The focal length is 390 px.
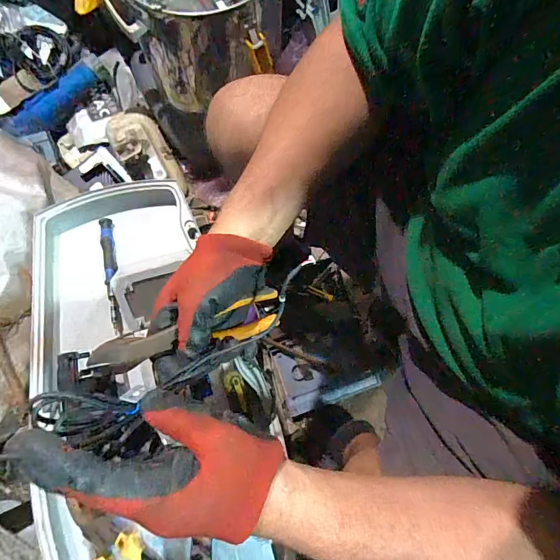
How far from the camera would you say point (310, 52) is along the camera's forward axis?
0.363 m

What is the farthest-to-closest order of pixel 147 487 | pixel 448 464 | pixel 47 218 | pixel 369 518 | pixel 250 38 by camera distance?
pixel 250 38 > pixel 47 218 > pixel 448 464 > pixel 369 518 > pixel 147 487

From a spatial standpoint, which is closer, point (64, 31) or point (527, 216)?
point (527, 216)

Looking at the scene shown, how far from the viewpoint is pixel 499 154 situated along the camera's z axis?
0.263 m

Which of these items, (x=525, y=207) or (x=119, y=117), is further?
(x=119, y=117)

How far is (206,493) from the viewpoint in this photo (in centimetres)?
23.6

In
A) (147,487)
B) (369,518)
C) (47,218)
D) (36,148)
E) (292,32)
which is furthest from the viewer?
(36,148)

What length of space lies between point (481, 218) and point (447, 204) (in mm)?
31

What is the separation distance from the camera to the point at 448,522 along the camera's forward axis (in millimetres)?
268

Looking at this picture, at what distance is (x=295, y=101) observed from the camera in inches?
14.15

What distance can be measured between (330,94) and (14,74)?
861mm

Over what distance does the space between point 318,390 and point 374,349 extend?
151 millimetres

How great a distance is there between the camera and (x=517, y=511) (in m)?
0.272

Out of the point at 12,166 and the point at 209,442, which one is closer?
the point at 209,442

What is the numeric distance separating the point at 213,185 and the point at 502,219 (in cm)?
73.0

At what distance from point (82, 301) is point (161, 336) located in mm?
254

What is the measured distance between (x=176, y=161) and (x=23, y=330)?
537mm

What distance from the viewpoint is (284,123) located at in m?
0.361

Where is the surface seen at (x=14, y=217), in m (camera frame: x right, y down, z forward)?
(-0.404, -0.095, 0.589)

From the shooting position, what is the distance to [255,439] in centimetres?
25.4

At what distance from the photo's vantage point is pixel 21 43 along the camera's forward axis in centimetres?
86.1

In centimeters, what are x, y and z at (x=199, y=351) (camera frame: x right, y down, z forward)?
(-6.9, 6.1, 33.3)

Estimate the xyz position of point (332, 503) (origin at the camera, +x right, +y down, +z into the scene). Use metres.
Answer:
(0.035, 0.151, 0.261)
